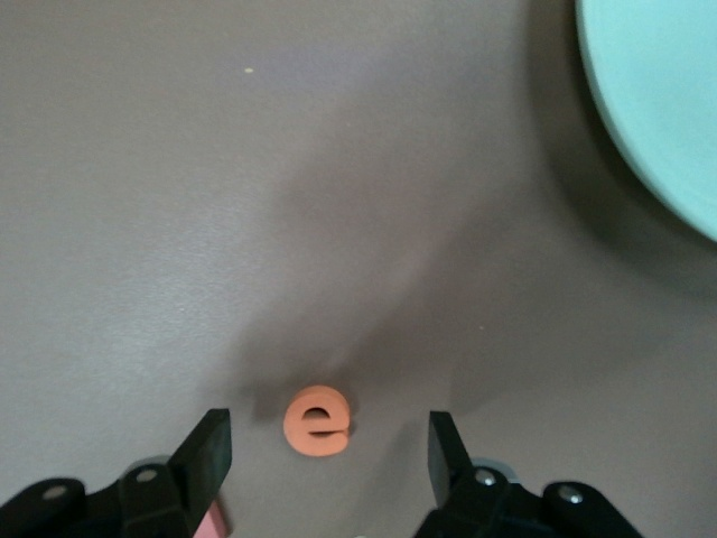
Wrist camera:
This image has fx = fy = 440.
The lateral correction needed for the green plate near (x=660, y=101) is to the right.
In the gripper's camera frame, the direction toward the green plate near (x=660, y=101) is up.
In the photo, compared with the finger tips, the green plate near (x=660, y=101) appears higher.
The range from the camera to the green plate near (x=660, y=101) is 16 centimeters.
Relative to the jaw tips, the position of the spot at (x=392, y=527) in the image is lower.
